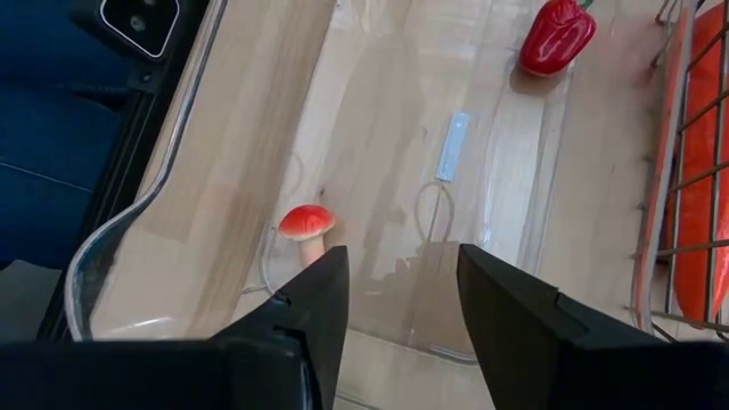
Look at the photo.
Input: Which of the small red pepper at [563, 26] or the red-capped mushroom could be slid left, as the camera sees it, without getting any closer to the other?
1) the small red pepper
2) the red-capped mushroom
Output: 2
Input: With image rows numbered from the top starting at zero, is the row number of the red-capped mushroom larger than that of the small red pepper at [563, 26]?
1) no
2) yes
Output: 2
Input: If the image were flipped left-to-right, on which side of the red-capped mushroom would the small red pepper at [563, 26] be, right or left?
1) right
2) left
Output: 2
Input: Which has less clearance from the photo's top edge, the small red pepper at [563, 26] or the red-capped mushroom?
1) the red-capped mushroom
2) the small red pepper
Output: 2
